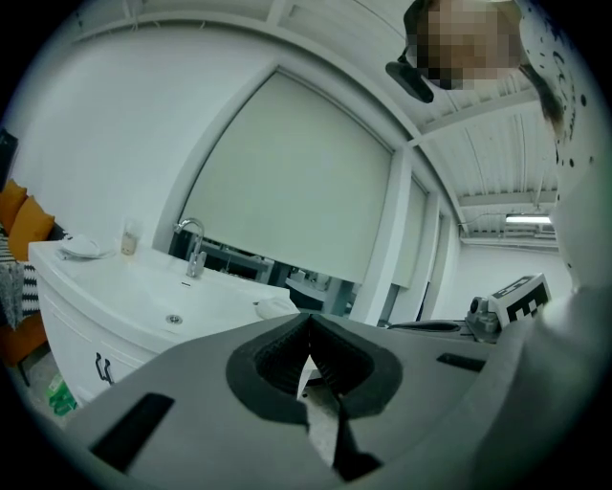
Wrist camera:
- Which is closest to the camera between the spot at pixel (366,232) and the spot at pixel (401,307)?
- The spot at pixel (366,232).
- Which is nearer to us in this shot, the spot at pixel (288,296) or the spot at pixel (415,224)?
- The spot at pixel (288,296).
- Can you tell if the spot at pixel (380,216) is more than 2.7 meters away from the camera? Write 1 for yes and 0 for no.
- 0
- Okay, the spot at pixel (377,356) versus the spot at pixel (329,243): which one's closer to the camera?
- The spot at pixel (377,356).
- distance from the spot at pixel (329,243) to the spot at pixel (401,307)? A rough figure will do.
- 1.5 meters.
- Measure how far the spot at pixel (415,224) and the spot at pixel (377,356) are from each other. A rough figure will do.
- 2.2 meters.
